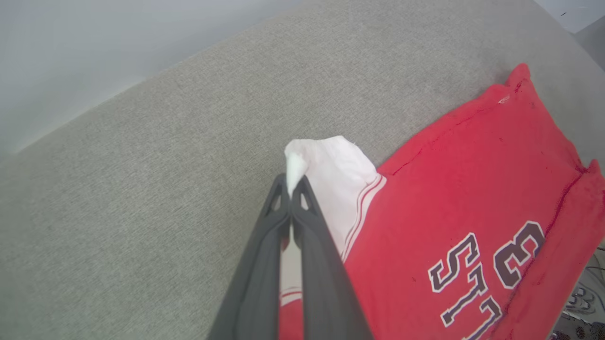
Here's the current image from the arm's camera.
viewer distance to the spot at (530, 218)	0.250 metres
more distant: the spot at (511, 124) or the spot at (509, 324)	the spot at (511, 124)
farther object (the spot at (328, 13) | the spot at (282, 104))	the spot at (328, 13)
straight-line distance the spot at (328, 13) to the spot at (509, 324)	0.414 metres
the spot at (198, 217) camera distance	0.206 metres
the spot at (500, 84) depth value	0.284 metres
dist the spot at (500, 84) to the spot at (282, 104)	0.276 metres
